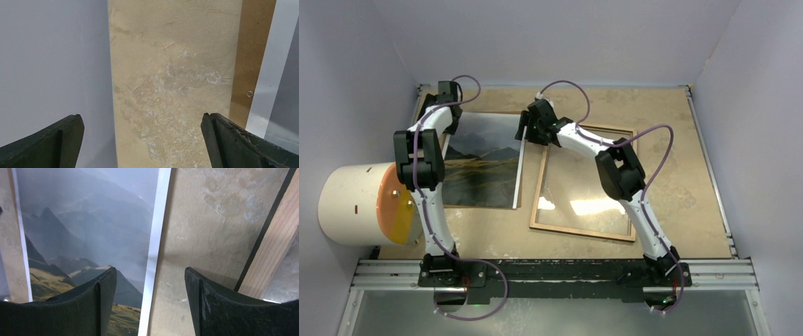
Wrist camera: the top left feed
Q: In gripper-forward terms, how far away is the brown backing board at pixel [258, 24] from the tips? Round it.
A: 0.04 meters.
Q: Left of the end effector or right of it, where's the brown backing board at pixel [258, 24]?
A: Right.
